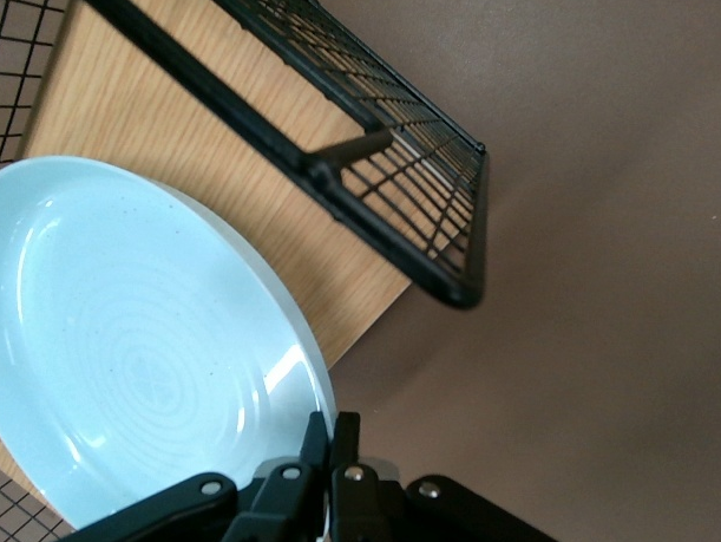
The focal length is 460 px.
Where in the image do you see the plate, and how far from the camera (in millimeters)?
(129, 356), 191 millimeters

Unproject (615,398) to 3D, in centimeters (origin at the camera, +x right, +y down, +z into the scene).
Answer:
(18.0, 9.0, 31.6)

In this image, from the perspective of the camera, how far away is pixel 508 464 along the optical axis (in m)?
0.36

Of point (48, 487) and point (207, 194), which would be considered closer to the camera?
point (207, 194)

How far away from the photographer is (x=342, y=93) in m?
0.11

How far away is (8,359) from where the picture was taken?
0.671 ft

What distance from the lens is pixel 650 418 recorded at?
0.31 meters

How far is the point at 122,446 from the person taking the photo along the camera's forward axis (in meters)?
0.21

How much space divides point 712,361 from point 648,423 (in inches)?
2.35

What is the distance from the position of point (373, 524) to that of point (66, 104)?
0.607 ft

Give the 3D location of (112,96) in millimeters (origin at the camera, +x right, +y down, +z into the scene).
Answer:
(-93, -65, 171)

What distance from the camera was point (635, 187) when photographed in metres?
0.27

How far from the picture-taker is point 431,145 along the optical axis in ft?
0.55

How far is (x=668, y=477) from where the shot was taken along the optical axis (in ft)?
1.06

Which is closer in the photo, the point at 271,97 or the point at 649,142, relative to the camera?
the point at 271,97

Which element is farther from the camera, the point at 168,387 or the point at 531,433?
the point at 531,433

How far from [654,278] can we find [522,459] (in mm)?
168

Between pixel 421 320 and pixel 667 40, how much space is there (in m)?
0.22
